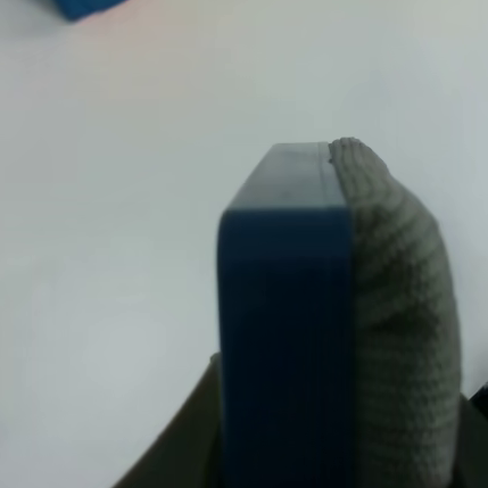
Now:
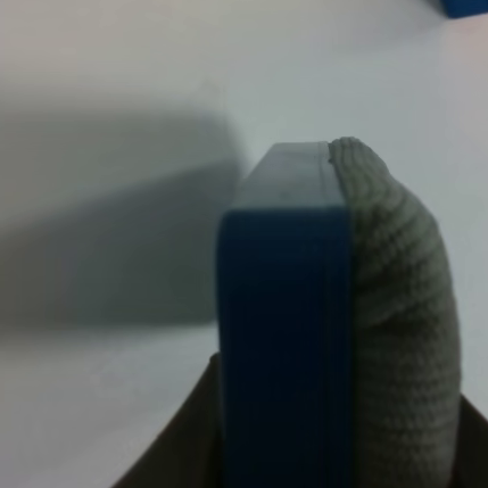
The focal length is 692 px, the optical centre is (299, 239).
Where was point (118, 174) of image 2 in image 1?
out of view
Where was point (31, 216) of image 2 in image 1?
out of view
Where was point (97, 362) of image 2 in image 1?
out of view
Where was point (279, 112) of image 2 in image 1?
out of view
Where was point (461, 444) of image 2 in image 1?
on the gripper
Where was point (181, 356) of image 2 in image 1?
out of view
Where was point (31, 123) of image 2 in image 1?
out of view
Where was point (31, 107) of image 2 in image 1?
out of view
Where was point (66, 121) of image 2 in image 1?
out of view
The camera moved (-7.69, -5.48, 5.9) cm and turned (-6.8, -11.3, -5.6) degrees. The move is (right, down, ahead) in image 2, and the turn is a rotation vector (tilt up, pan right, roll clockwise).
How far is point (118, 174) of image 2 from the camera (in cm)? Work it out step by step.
Same point in image 1: out of view, so can't triangulate
Depth by eye ≈ 16.6 cm
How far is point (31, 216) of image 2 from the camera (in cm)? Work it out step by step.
Same point in image 1: out of view, so can't triangulate
Depth by eye ≈ 15.4 cm
